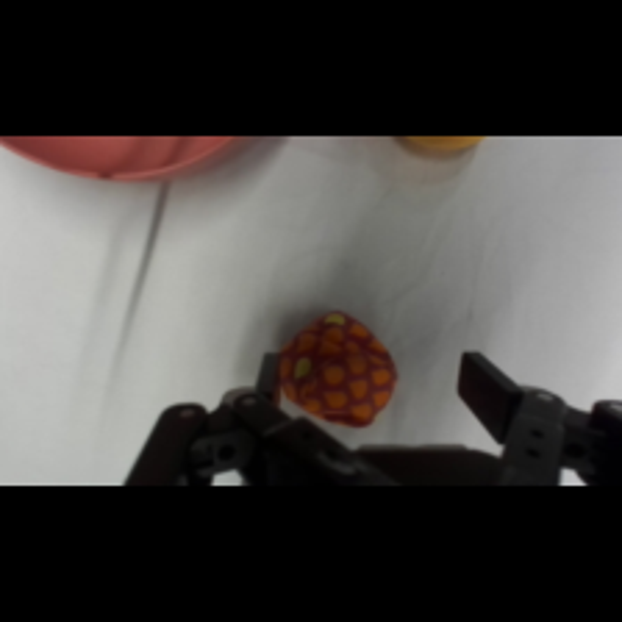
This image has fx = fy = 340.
Operator: How far from the camera would you say the deep reddish-pink bowl located at (118, 154) is?
Robot: Around 192 mm.
Operator: How much is the width of the small bumpy red-orange ball located at (340, 367)?
Robot: Around 60 mm.
